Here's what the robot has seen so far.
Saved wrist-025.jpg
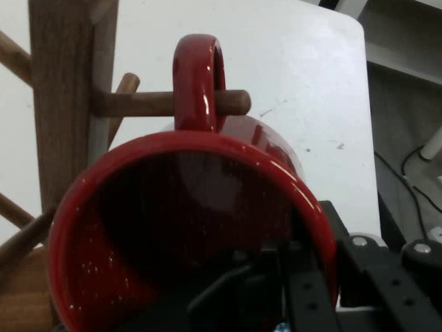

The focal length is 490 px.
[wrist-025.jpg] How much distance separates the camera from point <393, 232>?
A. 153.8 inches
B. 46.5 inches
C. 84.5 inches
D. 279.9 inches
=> B
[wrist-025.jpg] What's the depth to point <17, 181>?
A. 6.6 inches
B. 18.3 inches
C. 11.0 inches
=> B
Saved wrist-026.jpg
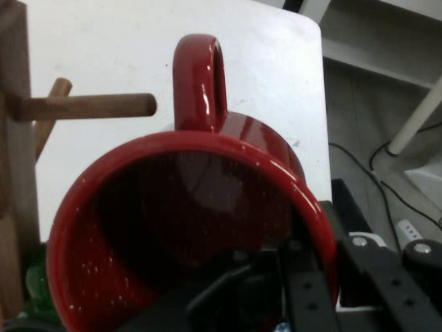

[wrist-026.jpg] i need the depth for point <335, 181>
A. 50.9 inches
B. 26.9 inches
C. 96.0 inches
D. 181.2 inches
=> A
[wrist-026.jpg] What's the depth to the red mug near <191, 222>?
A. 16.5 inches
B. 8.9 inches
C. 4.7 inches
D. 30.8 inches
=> B
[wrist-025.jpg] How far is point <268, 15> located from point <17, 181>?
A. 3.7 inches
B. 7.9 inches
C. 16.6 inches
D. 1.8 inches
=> C
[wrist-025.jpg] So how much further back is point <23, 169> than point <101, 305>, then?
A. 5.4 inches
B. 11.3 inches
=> B
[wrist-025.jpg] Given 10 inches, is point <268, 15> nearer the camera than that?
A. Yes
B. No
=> B
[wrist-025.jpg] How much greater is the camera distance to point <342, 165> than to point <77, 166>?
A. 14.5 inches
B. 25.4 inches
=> A
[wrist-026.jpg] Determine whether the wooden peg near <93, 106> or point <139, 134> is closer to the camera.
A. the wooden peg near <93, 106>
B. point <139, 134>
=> A
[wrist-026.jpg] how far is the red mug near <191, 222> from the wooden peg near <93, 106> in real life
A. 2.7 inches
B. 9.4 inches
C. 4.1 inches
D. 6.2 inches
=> A
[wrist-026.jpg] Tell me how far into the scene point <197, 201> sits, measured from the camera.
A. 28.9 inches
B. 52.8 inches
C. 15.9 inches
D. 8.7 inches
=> D
